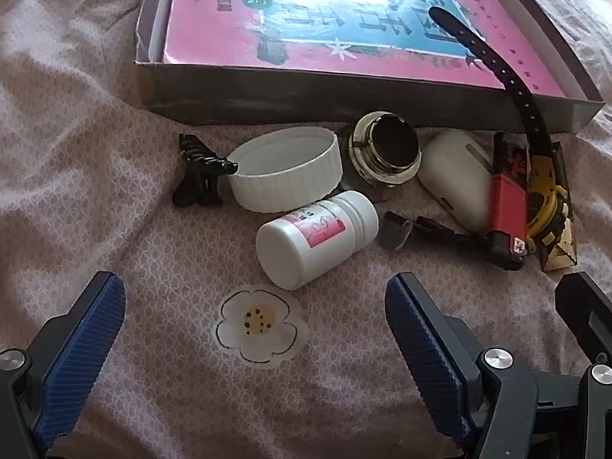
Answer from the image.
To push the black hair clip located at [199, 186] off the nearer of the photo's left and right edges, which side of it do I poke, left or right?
Right
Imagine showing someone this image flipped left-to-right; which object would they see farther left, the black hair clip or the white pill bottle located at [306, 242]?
The white pill bottle
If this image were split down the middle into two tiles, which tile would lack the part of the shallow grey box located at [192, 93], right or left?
Right
